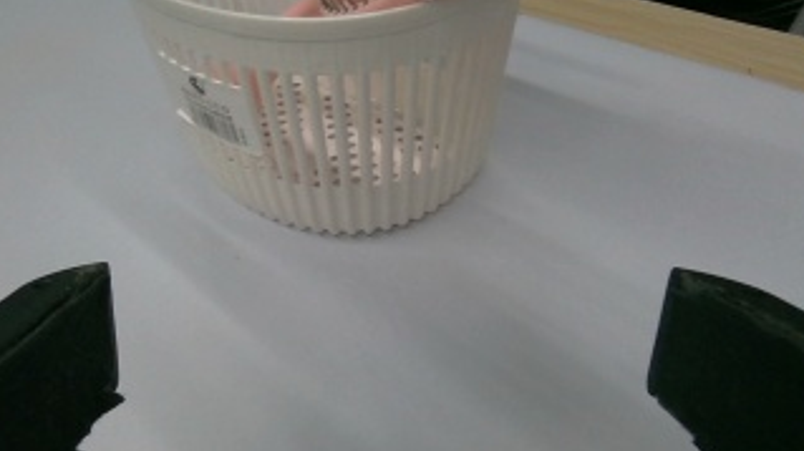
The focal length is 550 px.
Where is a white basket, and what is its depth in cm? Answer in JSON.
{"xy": [336, 107], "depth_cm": 17.6}
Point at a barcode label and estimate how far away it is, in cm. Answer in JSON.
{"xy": [215, 104], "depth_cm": 19.7}
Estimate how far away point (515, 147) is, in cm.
25.9
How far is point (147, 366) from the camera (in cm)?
20.4
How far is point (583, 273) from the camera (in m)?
0.209
